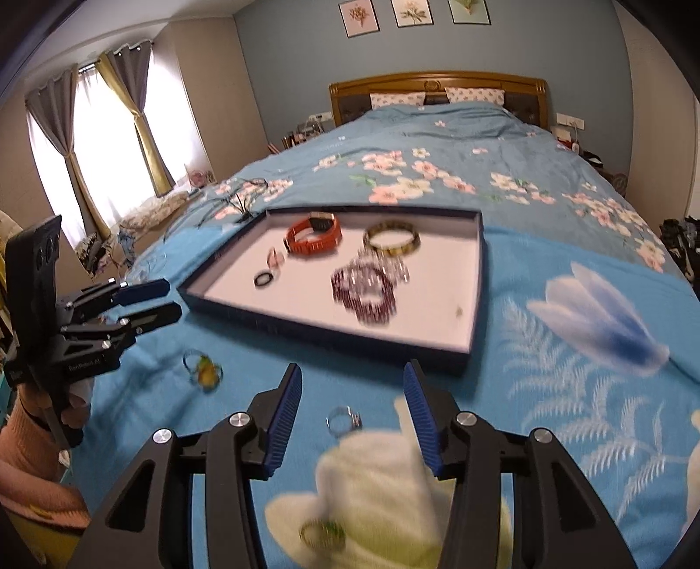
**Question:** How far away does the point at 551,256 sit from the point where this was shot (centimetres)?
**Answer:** 22.1 centimetres

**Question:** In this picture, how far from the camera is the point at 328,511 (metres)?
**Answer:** 0.115 metres

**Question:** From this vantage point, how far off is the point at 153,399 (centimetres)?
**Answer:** 18.7 centimetres

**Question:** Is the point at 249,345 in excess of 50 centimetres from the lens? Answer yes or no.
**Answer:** No

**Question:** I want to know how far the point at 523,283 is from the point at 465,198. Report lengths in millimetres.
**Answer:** 359 millimetres

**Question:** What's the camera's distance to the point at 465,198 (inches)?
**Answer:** 19.4 inches

